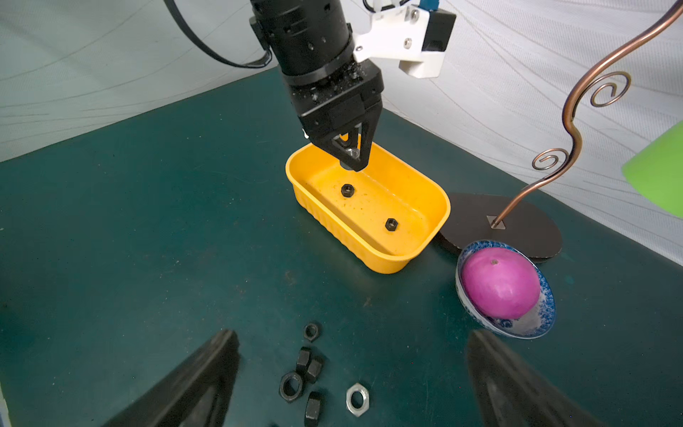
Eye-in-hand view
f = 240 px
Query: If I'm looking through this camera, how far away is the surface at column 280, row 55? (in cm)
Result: 17.4 cm
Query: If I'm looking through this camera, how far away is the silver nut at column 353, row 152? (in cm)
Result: 24.2 cm
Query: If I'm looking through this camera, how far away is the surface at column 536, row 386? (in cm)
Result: 6.8 cm
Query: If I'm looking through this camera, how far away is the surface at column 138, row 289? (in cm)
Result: 30.7 cm
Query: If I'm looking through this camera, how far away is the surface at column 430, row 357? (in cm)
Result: 29.5 cm
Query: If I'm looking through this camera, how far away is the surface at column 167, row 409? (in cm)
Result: 6.2 cm
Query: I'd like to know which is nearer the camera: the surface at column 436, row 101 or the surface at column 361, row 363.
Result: the surface at column 361, row 363
